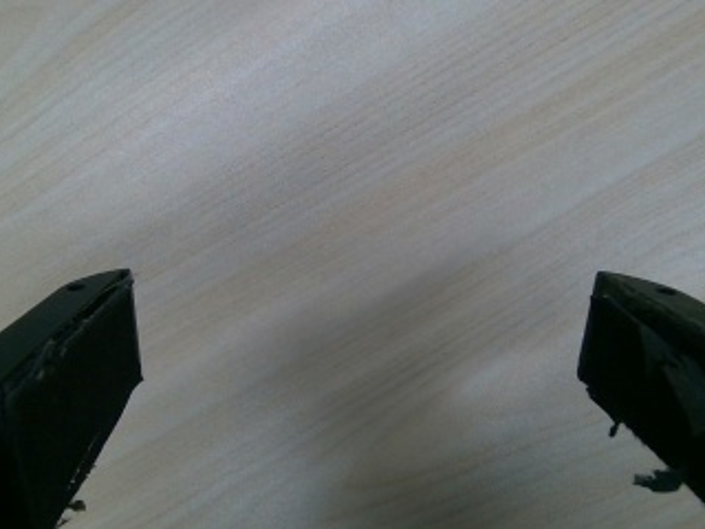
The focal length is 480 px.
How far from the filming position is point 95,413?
0.246 ft

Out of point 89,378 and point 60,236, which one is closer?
point 89,378

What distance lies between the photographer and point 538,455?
0.135 m

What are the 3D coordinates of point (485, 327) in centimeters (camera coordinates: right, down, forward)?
(3.7, 1.7, 13.6)

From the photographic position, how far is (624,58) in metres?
0.135

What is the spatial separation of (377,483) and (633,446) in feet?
0.230

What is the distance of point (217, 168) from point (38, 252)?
0.201ft

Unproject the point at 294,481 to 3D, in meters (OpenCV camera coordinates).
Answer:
(-0.017, 0.063, 0.137)

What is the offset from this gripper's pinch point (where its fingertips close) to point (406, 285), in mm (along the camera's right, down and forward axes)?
(14, -2, 22)

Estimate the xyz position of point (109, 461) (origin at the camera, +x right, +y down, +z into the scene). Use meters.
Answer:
(-0.073, 0.059, 0.138)

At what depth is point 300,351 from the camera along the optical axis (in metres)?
0.137

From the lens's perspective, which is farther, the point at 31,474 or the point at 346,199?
the point at 346,199

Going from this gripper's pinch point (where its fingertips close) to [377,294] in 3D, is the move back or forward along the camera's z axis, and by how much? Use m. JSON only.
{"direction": "forward", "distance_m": 0.022}

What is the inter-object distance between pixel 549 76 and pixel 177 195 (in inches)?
4.33

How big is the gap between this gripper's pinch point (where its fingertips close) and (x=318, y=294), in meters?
0.025

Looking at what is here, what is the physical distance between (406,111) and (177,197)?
0.071m

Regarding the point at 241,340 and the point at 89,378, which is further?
the point at 241,340

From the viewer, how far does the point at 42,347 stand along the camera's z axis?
0.063 meters

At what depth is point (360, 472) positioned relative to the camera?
0.448 feet

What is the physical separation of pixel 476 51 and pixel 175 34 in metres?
0.087

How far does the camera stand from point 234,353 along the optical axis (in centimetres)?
13.7

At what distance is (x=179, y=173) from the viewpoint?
0.451 ft

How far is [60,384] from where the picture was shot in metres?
0.065

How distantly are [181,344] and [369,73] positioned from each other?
9.5 centimetres

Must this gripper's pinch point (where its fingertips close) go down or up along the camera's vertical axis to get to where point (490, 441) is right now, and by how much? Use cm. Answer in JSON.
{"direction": "down", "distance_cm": 4.2}
